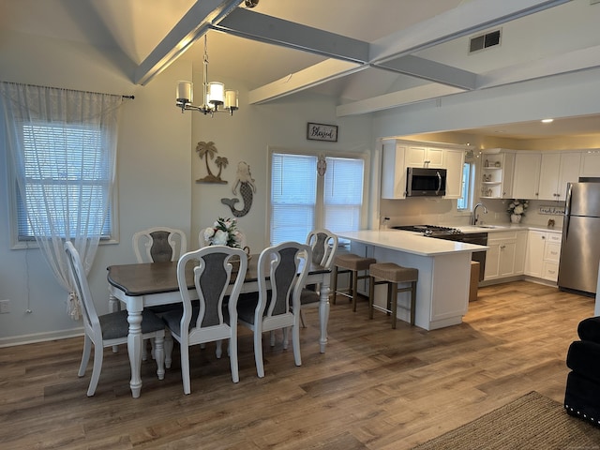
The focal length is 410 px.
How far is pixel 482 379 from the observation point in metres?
3.28

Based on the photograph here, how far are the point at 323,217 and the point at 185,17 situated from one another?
335 cm

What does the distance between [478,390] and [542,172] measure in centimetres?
485

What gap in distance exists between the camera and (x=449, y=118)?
184 inches

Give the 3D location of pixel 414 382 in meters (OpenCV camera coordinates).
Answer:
(0.89, 1.22, 3.21)

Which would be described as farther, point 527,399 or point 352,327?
point 352,327

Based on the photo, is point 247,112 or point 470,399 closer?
point 470,399

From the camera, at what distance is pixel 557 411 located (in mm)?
2830

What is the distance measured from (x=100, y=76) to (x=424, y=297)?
386 centimetres

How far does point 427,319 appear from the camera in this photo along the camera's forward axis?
4.34 meters

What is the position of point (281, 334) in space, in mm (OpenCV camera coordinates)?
(-182, 1086, 4117)

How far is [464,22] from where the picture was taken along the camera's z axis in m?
2.43

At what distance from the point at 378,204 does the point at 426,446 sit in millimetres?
3863

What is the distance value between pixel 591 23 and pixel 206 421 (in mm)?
4328

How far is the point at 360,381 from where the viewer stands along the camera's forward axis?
3193 mm

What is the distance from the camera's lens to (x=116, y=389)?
9.73ft

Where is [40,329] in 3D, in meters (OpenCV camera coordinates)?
(-2.40, 0.97, 3.84)

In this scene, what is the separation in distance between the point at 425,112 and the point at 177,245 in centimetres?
329

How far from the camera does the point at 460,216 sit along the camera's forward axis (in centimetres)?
672

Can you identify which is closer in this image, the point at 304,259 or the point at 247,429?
the point at 247,429

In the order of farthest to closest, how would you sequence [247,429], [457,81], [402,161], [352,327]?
[402,161] → [352,327] → [457,81] → [247,429]

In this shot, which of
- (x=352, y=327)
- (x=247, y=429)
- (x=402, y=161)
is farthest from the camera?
(x=402, y=161)

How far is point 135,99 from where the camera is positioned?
4.02 meters
